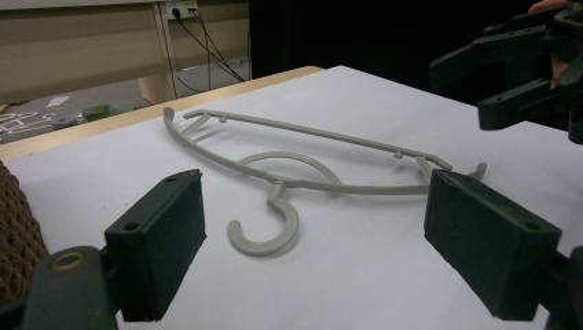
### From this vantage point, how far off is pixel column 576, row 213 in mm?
About 303 millimetres

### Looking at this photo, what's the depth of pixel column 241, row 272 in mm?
About 239 millimetres

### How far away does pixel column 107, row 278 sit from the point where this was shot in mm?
About 62 millimetres

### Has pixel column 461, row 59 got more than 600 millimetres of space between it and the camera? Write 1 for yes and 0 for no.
0

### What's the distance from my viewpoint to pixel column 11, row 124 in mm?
About 1741 millimetres

